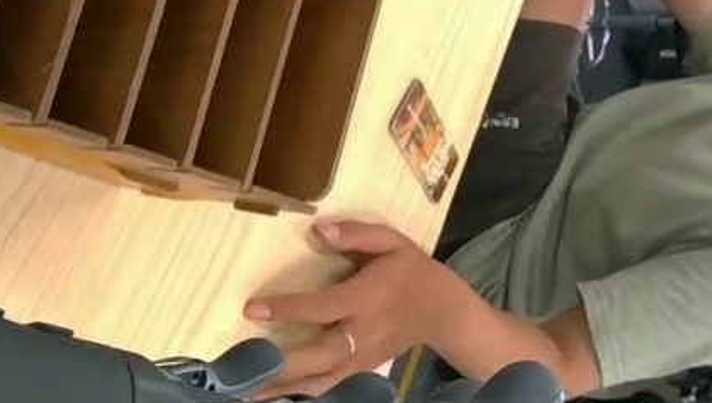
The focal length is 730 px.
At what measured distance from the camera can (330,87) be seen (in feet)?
1.011

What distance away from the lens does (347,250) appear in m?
0.572

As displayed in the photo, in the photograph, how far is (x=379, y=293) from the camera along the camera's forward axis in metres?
0.558

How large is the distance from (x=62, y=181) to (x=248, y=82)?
141 mm

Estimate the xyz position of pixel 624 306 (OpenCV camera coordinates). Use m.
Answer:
(0.272, 0.107, 0.732)

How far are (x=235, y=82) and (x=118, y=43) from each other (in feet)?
0.155

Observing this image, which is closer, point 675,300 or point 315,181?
point 315,181

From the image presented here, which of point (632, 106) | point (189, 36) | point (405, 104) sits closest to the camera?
point (189, 36)

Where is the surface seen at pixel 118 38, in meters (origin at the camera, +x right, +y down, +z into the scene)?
(-0.089, -0.061, 0.277)

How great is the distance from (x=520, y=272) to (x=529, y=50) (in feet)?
0.911

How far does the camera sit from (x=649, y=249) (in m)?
0.850

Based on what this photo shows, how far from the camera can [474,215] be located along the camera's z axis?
0.923 m

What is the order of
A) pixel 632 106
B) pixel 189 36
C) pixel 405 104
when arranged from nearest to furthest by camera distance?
pixel 189 36
pixel 405 104
pixel 632 106

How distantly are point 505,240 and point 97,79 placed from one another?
28.62 inches

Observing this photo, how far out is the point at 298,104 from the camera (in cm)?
31.4

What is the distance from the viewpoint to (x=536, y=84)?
89.0 cm

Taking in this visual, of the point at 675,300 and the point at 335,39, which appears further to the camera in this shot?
the point at 675,300

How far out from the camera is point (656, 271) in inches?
29.81

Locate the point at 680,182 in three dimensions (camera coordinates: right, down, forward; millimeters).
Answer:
(386, -22, 859)

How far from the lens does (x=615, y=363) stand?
0.720 m

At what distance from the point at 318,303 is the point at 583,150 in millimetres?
537

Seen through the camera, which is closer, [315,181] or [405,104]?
[315,181]

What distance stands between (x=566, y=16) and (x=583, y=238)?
0.905 ft
